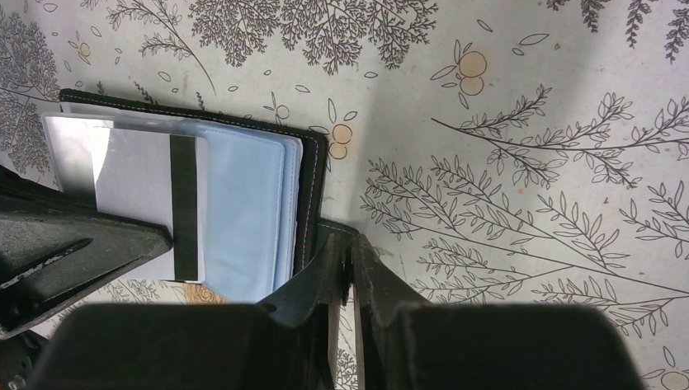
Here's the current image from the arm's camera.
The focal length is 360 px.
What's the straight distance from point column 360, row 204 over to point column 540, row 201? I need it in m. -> 0.076 m
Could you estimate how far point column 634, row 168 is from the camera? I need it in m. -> 0.126 m
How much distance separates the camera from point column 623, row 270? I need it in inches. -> 5.3 in
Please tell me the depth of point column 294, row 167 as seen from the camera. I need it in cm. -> 16.3 cm
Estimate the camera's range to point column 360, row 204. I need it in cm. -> 16.8 cm
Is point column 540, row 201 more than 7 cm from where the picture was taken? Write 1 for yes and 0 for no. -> 1
